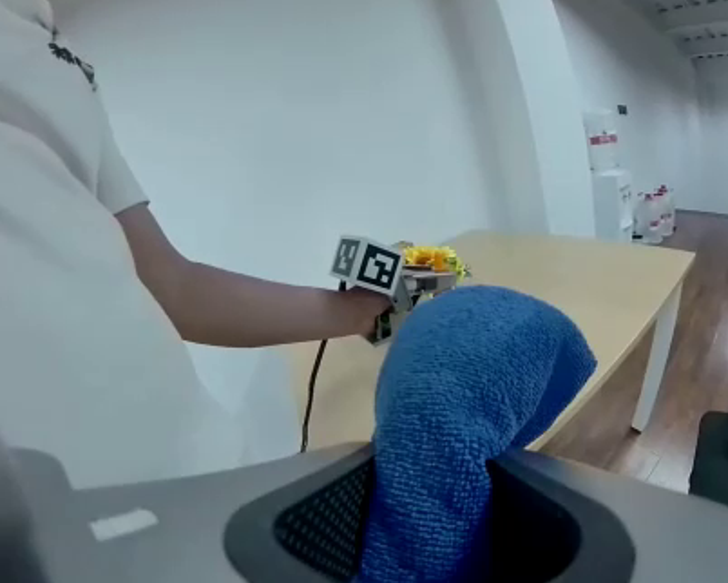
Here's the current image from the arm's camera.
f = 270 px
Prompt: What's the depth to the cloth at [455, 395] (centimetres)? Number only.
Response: 8.1

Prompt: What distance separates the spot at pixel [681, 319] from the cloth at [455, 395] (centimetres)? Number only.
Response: 194.1

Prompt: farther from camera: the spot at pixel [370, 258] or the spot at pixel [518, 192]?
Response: spot at pixel [518, 192]

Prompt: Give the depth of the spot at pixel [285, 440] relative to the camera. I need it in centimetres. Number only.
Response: 123.5

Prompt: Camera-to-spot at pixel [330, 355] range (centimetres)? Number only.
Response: 67.3

